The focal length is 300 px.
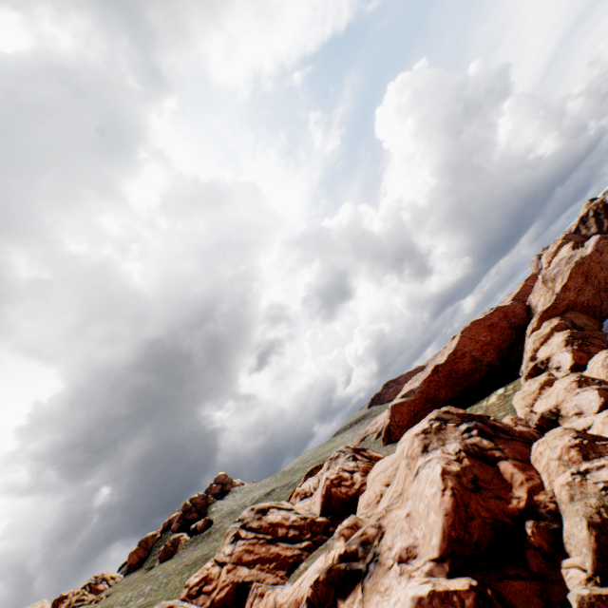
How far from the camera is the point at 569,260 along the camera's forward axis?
163 feet

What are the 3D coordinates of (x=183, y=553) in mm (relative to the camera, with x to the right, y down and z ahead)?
(-24905, 51680, 63000)

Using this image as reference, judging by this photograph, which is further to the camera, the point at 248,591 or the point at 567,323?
the point at 567,323

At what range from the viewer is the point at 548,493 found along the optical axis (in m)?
16.5

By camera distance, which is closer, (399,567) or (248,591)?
(399,567)

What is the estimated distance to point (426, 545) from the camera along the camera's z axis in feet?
58.9

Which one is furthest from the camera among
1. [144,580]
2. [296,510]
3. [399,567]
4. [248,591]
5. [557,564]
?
[144,580]

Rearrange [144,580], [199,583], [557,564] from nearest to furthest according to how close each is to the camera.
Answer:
[557,564]
[199,583]
[144,580]

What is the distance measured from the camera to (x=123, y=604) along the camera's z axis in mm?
50469

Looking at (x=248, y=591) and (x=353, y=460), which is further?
(x=353, y=460)

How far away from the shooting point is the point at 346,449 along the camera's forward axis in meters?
48.6

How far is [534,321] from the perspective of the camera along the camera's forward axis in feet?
146

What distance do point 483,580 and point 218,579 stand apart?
92.5ft

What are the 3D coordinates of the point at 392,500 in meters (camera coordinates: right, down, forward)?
(7.29, 16.09, 24.94)

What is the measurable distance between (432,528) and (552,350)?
30513mm

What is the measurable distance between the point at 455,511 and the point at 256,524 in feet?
91.4

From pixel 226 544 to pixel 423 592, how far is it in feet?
94.4

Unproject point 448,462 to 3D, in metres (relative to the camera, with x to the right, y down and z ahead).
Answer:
(9.46, 10.32, 19.84)

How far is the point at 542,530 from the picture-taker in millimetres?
15000

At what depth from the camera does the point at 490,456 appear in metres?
20.0

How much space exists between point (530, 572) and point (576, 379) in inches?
735

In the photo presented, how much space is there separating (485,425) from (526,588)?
1088 centimetres

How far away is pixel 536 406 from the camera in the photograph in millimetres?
29062
